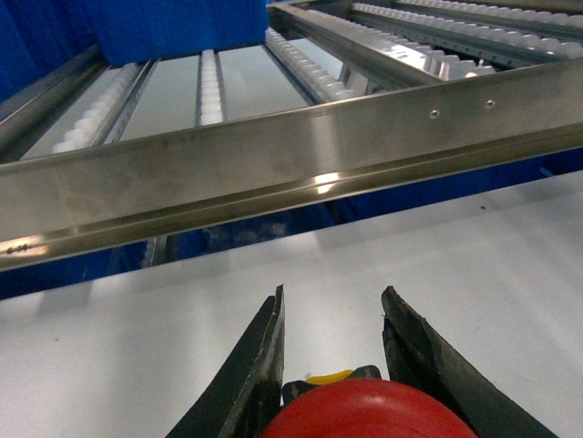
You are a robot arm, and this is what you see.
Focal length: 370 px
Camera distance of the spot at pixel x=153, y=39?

67.4cm

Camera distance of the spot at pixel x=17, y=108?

45.3cm

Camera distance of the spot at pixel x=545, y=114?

36.4cm

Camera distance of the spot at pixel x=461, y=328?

34.8cm

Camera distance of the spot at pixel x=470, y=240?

42.0cm

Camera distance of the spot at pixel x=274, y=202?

35.0cm

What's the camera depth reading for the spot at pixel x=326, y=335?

35.1cm

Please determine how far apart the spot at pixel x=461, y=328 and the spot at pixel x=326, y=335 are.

12.7cm

